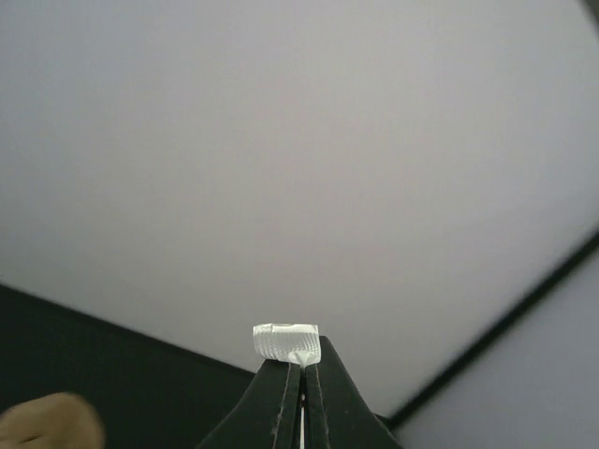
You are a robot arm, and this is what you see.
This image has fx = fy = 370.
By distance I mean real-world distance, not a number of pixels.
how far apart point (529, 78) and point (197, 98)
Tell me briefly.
0.575 m or so.
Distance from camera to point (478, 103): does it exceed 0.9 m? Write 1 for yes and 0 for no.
0
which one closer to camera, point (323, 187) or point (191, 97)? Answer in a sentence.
Point (191, 97) is the nearer one.
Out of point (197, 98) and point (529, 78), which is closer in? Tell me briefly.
point (197, 98)
